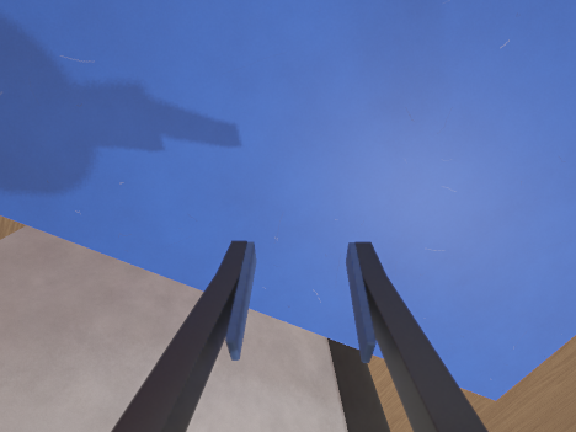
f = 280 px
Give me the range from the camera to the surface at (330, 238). ~19.2 cm
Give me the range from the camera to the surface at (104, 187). ~17.1 cm
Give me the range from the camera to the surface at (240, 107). ~15.6 cm
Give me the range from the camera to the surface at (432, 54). ~15.0 cm
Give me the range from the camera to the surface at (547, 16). ~14.5 cm
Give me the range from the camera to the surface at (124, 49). ~14.3 cm
